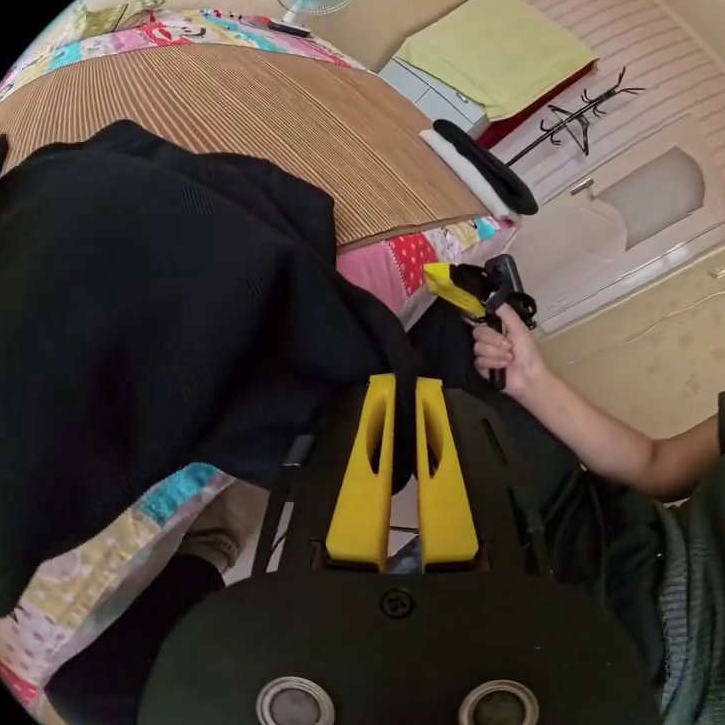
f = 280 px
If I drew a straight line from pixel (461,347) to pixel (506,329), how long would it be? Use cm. 7.5 cm.
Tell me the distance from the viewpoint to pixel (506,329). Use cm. 34.8 cm.
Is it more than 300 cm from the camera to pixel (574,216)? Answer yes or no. No.
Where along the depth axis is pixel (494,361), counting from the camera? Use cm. 34.7 cm.
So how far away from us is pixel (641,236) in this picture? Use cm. 129.3 cm.
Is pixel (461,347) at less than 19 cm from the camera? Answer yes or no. No.
